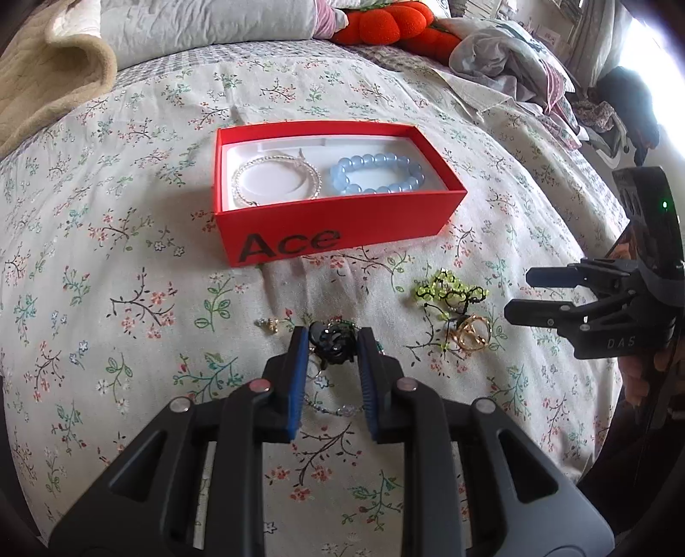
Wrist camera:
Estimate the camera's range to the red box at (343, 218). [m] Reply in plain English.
Seen from the camera, the red box at (343, 218) lies at a depth of 0.164 m.
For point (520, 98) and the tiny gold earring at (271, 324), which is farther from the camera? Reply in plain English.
When point (520, 98) and the tiny gold earring at (271, 324) are compared by camera distance, the farther is point (520, 98).
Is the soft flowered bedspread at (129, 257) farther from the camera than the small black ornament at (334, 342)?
Yep.
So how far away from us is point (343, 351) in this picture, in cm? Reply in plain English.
Point (343, 351) lies at roughly 12.4 cm from the camera.
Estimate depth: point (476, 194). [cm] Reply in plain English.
The estimated depth of point (476, 194) from the camera is 26.8 cm.
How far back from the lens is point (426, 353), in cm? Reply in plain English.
The depth of point (426, 353) is 16.2 cm.
